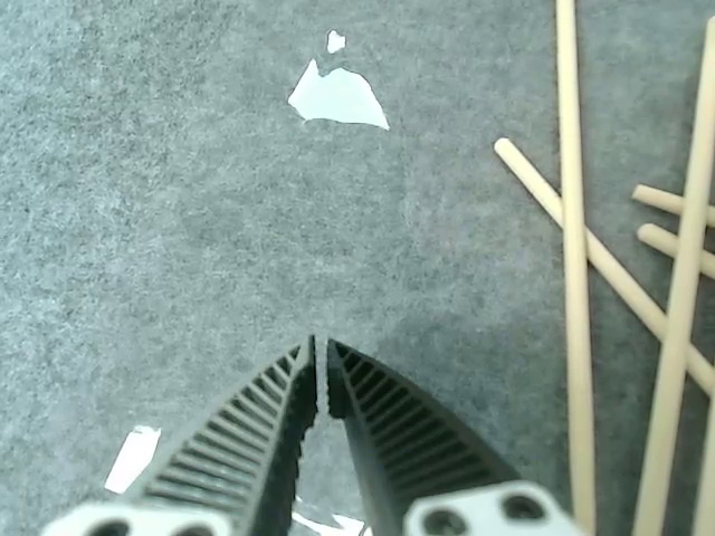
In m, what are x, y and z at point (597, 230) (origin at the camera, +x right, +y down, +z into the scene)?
(0.073, -0.012, 0.153)

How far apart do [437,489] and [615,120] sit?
5.27 inches

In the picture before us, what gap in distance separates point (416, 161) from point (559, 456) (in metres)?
0.10

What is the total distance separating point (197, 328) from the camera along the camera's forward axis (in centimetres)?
17.4

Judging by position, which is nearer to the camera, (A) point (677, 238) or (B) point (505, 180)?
(A) point (677, 238)

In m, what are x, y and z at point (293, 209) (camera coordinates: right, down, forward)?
(-0.022, -0.021, 0.177)

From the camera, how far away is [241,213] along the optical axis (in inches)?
7.13

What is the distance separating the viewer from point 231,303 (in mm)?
174

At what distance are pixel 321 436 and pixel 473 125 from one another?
11.3cm

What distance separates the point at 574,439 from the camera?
13.8 cm

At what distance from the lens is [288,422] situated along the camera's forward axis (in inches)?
3.89

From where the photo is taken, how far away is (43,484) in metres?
0.17

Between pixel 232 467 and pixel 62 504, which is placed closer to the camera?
pixel 232 467

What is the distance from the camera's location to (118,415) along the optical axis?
0.569 ft

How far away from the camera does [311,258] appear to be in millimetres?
171

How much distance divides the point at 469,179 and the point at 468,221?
15 millimetres

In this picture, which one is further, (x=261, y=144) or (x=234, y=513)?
(x=261, y=144)
